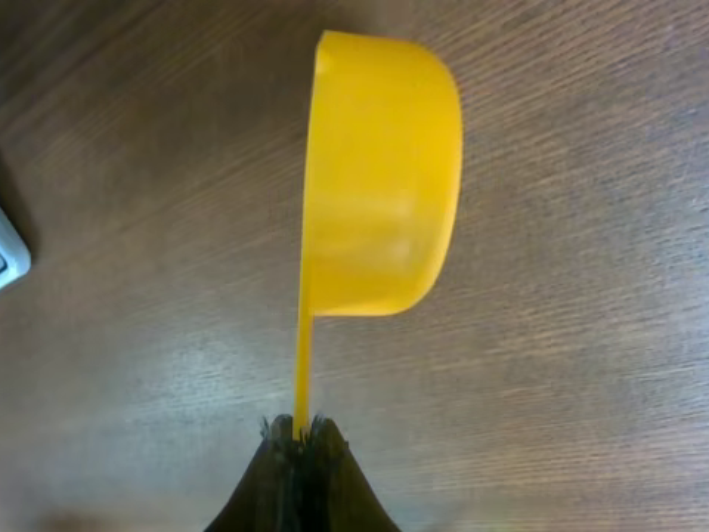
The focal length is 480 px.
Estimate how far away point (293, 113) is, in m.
0.19
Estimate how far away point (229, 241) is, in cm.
22.1
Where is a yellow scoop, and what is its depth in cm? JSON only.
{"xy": [384, 123], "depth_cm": 9.5}
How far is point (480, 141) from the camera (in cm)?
16.1
